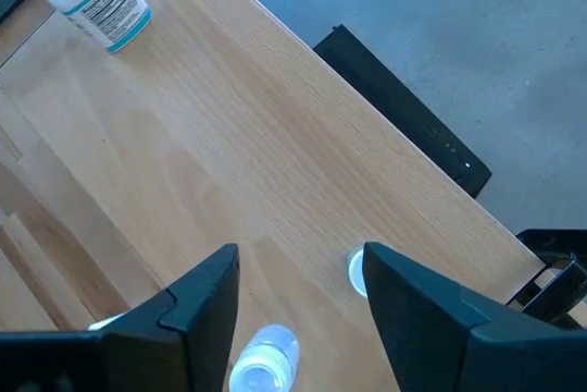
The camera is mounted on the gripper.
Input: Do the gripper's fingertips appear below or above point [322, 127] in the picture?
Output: below
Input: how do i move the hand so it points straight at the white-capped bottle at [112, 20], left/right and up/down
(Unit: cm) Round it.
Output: left by 13 centimeters; up by 9 centimeters
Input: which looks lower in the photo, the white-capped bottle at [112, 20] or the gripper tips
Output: the gripper tips
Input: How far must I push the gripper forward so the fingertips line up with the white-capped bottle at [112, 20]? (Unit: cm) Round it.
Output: 19 centimeters
